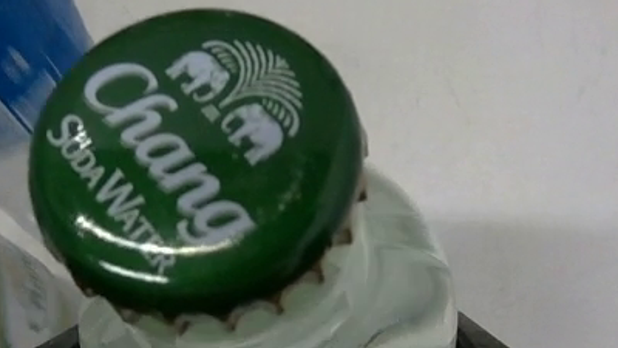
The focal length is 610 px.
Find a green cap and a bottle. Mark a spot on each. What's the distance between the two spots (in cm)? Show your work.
Green cap: at (195, 155), depth ~ 6.9 cm
Bottle: at (271, 317), depth ~ 7.7 cm
Difference in the image plane ~ 2.1 cm
Depth difference = 7.7 - 6.9 = 0.8 cm
Distance = sqrt(difference in the image plane**2 + depth difference**2) = sqrt(2.1**2 + 0.8**2) = 2.2 cm
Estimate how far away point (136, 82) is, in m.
0.07
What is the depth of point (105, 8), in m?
0.29
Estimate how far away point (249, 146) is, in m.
0.07
